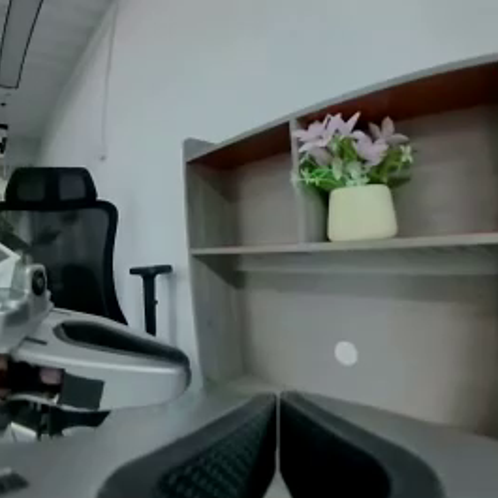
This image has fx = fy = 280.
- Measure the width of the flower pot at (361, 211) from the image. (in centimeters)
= 9.0
